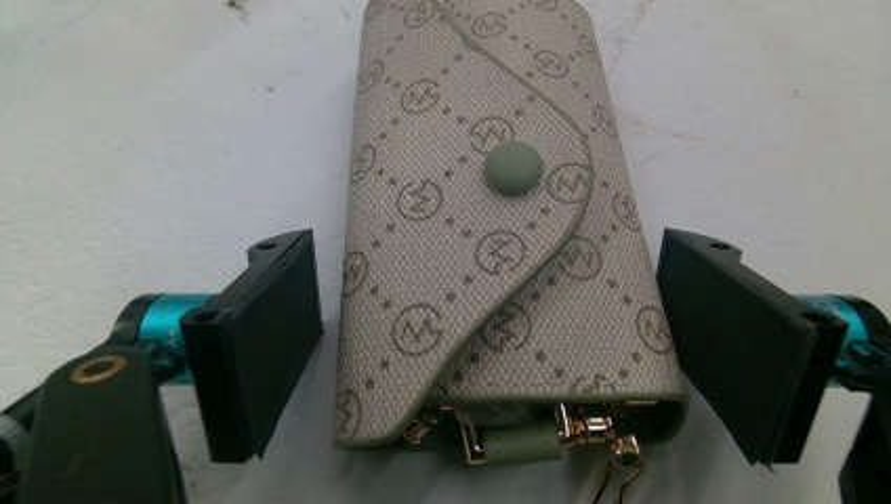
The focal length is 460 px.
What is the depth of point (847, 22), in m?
0.149
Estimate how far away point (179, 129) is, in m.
0.128
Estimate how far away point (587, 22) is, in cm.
12.0
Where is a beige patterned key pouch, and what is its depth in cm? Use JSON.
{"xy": [505, 339], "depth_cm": 7.6}
